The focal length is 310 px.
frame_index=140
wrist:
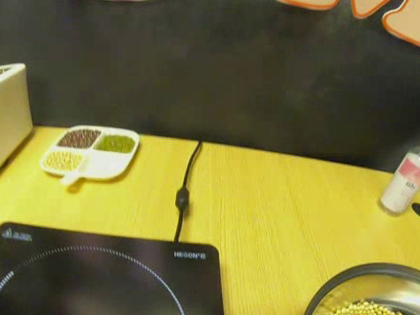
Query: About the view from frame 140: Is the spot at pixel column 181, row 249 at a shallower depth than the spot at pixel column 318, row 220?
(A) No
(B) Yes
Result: B
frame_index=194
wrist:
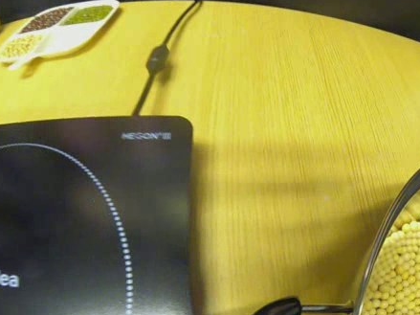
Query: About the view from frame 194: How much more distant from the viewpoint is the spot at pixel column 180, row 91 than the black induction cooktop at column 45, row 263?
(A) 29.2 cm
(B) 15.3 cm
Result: B
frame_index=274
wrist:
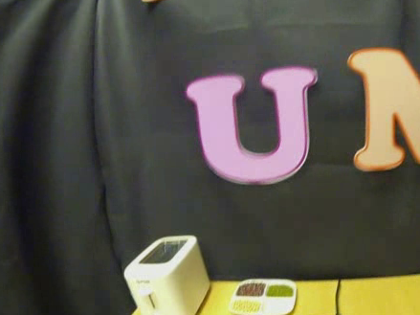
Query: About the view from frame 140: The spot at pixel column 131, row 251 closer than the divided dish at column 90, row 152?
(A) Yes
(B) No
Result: A
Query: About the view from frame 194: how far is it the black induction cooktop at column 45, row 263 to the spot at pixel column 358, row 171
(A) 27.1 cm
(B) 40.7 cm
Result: A
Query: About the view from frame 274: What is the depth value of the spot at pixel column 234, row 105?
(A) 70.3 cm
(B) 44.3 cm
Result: A
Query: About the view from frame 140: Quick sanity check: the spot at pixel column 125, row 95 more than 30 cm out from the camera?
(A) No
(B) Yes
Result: B
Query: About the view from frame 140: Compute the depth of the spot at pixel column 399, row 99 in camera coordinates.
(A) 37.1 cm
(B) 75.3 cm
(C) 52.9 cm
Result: C
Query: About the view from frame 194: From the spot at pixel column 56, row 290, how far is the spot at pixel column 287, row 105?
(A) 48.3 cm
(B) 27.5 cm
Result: B
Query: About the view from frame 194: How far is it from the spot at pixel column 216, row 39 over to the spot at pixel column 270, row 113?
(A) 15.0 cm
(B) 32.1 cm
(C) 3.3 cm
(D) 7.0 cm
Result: A
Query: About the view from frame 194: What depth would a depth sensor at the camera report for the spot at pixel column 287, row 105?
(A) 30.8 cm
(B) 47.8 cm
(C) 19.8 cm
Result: A
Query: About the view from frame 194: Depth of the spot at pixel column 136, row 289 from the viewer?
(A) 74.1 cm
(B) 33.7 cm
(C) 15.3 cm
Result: C
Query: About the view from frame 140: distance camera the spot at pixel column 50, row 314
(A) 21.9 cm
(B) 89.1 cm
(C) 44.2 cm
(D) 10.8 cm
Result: A
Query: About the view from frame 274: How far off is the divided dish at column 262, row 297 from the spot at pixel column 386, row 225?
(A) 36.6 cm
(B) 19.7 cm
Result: A
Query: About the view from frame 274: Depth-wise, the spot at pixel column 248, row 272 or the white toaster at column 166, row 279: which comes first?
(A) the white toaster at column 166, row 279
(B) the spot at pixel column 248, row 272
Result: A
